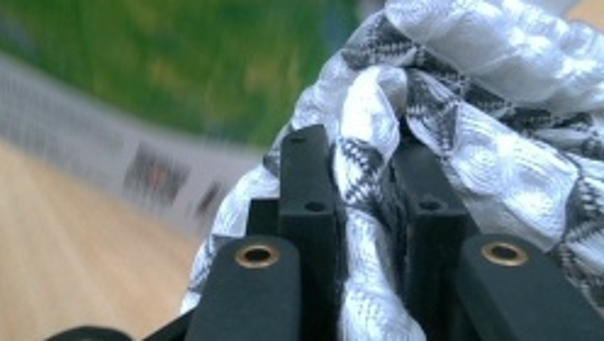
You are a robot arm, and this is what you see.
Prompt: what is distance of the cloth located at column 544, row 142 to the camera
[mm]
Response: Looking through the camera, the cloth located at column 544, row 142 is about 98 millimetres away.

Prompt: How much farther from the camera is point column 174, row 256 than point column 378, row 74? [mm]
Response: Point column 174, row 256 sits deeper in the scene than point column 378, row 74, by 147 millimetres.

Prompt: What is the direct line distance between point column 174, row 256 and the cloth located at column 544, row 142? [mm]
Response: In the real scene, point column 174, row 256 and the cloth located at column 544, row 142 are separated by 183 millimetres, point to point.

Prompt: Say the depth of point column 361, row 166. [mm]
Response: The camera's distance to point column 361, row 166 comes out to 89 millimetres.

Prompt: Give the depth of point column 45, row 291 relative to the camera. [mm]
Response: From the lens, point column 45, row 291 is about 236 millimetres away.

